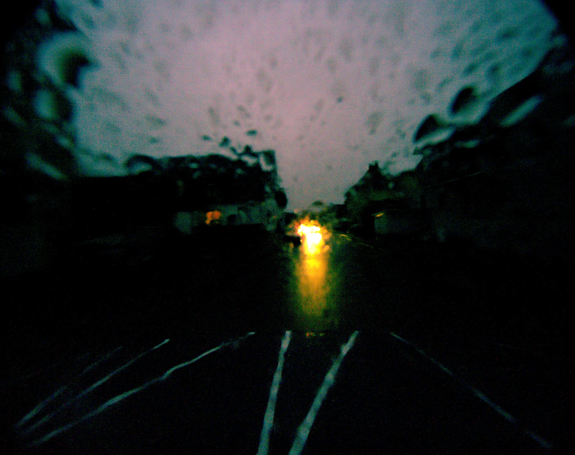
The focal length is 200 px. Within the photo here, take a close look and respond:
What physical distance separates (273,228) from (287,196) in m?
23.8

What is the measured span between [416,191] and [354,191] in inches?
736

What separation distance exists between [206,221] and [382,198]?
2820cm

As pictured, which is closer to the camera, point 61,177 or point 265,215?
point 61,177

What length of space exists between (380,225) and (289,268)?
38.1ft

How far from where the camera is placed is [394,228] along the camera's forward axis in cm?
1518

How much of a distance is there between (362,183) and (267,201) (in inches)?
825

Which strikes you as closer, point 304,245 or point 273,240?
point 304,245

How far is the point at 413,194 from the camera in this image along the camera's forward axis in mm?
17601

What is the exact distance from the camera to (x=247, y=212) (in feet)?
57.5

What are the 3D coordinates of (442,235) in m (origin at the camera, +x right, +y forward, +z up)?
(9.69, 12.75, -0.38)

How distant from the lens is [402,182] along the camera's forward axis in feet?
111

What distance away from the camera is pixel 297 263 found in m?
9.39

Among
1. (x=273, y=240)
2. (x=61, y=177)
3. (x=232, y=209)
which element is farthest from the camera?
(x=273, y=240)

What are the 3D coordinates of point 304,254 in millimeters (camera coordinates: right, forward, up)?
(1013, 12482, -1495)

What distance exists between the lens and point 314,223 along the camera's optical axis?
253 feet

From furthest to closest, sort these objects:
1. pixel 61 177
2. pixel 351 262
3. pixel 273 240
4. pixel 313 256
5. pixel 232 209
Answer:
pixel 273 240, pixel 232 209, pixel 313 256, pixel 351 262, pixel 61 177

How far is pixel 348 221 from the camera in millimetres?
43188

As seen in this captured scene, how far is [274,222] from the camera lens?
2548cm

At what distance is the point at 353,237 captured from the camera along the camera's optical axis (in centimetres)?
2499

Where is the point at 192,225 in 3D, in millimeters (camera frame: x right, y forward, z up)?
(-7984, 16818, 336)

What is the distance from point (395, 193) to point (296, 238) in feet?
77.3

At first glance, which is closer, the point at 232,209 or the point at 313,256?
the point at 313,256
